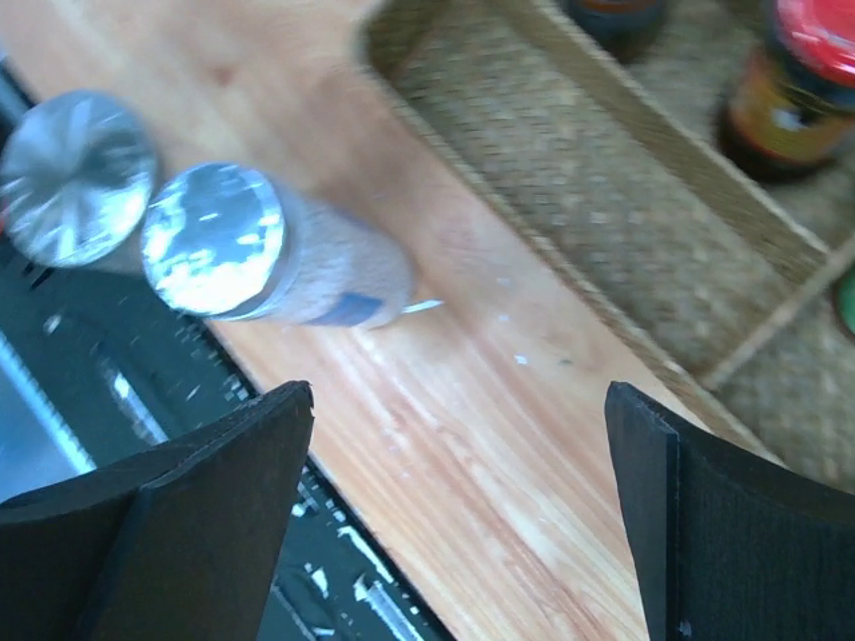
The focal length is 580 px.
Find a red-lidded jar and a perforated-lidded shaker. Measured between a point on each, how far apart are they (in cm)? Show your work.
Red-lidded jar: at (848, 52), depth ≈ 17.8 cm
Perforated-lidded shaker: at (254, 253), depth ≈ 20.4 cm
Gap in the image plane ≈ 20.5 cm
Depth gap = 20.4 - 17.8 = 2.6 cm
Distance = √(gap in the image plane² + depth gap²) = √(20.5² + 2.6²) = 20.7 cm
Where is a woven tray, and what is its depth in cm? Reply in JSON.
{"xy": [703, 257], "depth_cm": 31.3}
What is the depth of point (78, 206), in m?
0.217
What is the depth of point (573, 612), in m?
0.317
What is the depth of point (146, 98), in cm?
39.6
